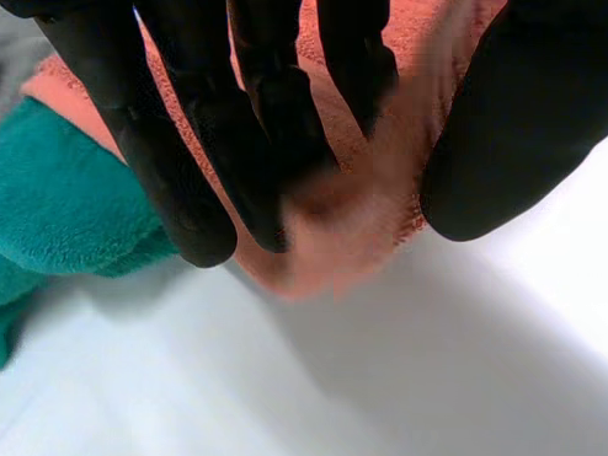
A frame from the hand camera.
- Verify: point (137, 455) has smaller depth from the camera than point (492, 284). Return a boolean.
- false
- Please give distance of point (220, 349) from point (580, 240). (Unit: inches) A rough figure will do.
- roughly 7 inches
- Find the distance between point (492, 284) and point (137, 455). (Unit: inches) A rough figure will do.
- roughly 8 inches
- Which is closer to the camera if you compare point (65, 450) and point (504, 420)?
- point (504, 420)
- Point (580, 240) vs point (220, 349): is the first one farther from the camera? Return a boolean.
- false
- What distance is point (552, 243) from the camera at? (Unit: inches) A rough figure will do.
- roughly 8 inches
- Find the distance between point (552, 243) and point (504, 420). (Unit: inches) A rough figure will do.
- roughly 3 inches
